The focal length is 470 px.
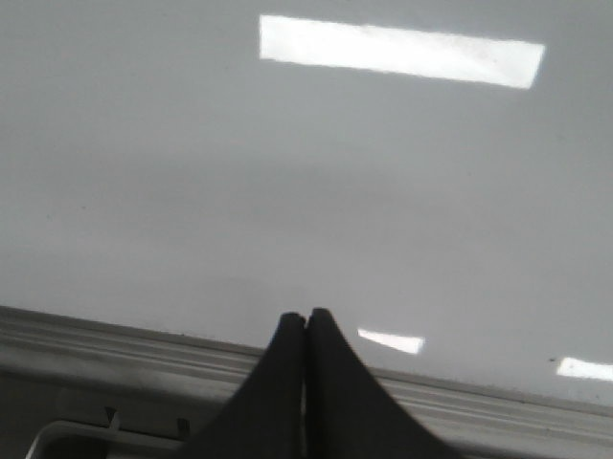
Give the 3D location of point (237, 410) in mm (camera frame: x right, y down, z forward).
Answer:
(-11, 30, 73)

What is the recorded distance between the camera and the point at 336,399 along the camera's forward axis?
0.076 meters

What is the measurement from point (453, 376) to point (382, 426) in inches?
6.41

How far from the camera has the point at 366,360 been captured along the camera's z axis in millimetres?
218

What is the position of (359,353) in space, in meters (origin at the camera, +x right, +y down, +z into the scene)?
(0.023, 0.062, 0.218)

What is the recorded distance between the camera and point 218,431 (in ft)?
0.220

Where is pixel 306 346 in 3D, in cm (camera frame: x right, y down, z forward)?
(-0.1, 2.6, 9.6)

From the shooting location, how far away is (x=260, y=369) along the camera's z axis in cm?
8.4

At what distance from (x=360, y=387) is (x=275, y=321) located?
14.5 cm

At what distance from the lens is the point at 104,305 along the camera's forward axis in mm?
225

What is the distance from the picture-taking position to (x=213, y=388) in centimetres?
21.0

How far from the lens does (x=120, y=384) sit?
0.725 feet

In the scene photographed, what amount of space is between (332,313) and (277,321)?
2.7 centimetres

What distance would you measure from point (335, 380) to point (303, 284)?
137 mm

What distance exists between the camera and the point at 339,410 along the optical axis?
73mm

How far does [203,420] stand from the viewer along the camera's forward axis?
9.06 inches
